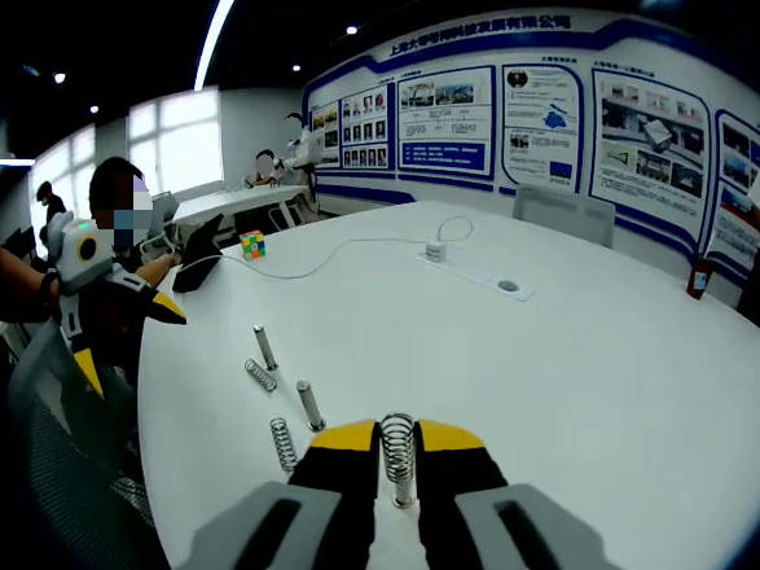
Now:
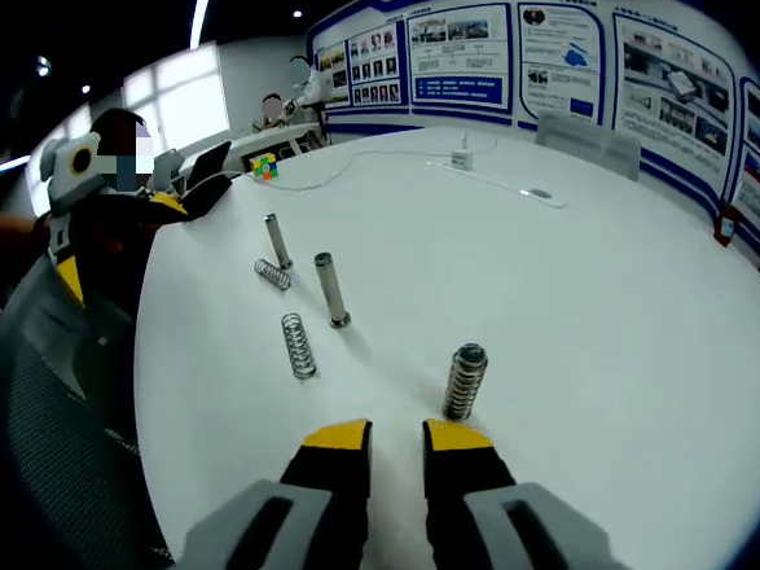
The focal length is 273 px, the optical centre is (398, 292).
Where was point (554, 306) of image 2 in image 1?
[501, 411]
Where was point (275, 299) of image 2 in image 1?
[262, 398]
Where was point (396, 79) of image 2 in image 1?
[385, 143]
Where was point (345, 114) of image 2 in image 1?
[334, 175]
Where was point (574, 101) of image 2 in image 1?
[553, 164]
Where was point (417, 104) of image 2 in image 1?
[403, 169]
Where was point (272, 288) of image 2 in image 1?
[260, 387]
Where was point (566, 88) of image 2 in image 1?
[546, 151]
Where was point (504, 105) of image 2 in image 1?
[486, 171]
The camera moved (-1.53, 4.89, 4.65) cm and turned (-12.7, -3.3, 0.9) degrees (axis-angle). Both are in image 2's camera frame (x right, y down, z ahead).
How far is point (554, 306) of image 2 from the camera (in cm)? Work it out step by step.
Same point in image 1: (501, 411)
Lens distortion: too large to triangulate
Depth by eye ~ 20.1 cm
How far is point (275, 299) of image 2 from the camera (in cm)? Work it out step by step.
Same point in image 1: (262, 398)
Lens distortion: too large to triangulate
Depth by eye ~ 22.4 cm
